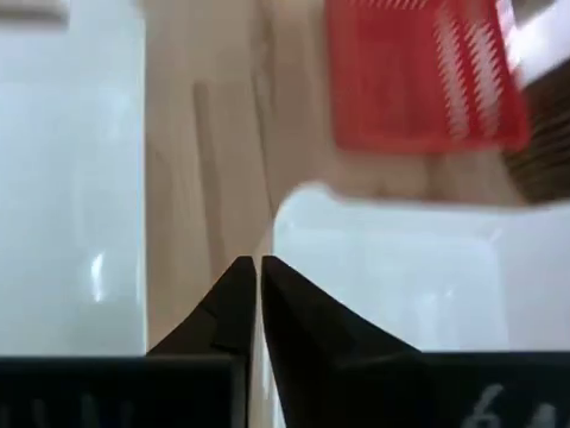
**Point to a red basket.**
(425, 77)

